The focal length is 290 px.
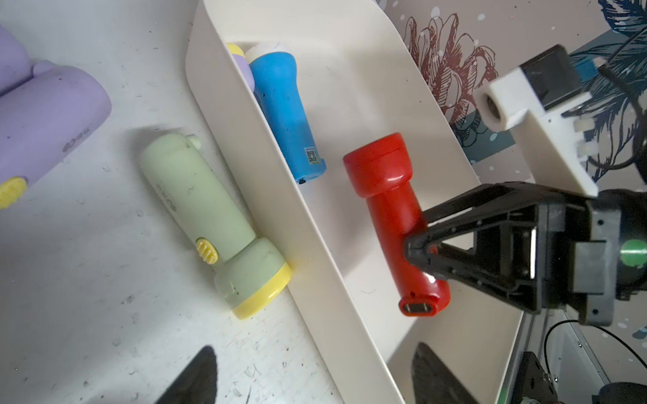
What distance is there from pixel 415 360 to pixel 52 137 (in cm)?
19.5

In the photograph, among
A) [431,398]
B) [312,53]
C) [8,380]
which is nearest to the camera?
[431,398]

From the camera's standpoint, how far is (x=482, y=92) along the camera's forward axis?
0.20m

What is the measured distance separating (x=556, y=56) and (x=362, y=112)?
23.1cm

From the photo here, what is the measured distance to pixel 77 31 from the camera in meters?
0.20

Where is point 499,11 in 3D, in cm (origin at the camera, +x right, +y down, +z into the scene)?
(29.6, -30.3, 49.3)

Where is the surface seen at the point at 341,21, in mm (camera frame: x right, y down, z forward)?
(20, -200, 338)

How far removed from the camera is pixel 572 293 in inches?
6.57

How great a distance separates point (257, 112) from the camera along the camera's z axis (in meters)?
0.18

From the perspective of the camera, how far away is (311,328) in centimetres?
22.4

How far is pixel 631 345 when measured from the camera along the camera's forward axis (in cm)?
54.4

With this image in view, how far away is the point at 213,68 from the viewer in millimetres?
195

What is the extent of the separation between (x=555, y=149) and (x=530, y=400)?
34.7cm

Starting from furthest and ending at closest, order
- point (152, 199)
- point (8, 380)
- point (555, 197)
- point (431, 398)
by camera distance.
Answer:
point (152, 199), point (555, 197), point (8, 380), point (431, 398)

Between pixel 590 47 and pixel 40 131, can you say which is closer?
pixel 40 131

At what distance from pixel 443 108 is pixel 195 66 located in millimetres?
526

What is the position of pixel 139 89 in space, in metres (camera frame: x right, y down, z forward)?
(-0.140, -0.080, 0.214)

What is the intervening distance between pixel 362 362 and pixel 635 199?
19.3cm

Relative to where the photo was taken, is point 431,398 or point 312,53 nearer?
point 431,398

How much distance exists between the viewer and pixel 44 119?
144mm

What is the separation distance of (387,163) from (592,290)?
0.410ft

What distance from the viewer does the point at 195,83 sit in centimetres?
22.4

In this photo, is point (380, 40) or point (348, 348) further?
point (380, 40)
